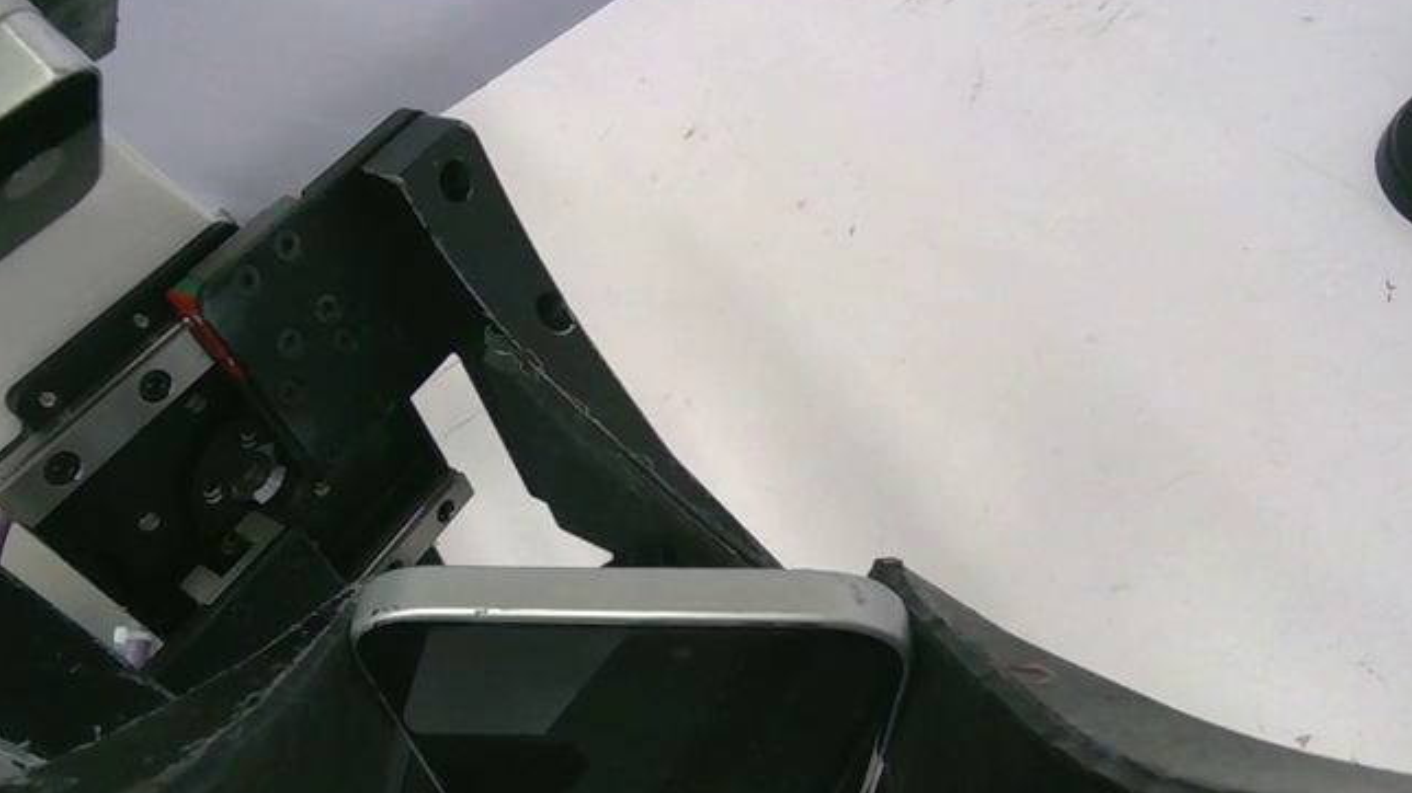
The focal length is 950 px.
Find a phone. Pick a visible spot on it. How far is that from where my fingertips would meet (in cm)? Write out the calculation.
Where the fingertips would meet: at (610, 571), depth ~ 14.9 cm
Phone: at (645, 710), depth ~ 11.8 cm
Ahead = object depth - fingertip depth = 11.8 - 14.9 = -3.1 cm
Right of the fingertips ~ 0.5 cm
Down from the fingertips ~ 1.4 cm
Distance = sqrt(ahead**2 + right**2 + down**2) = sqrt((-3.1)**2 + 0.5**2 + 1.4**2) = 3.4 cm
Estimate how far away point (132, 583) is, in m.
0.17
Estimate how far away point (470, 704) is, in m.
0.12
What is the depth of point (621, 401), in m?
0.19
